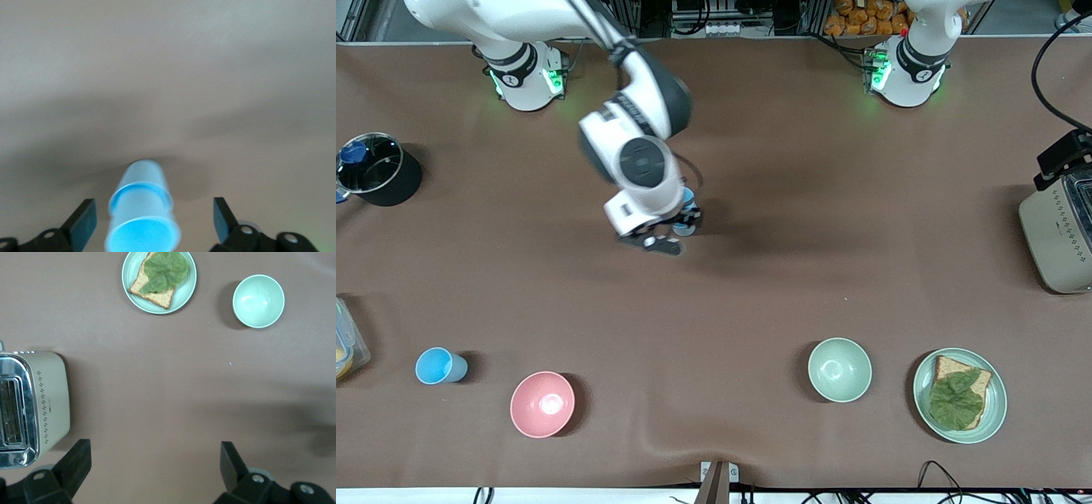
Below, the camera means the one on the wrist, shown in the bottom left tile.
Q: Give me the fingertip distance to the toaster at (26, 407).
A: 41.6 cm.
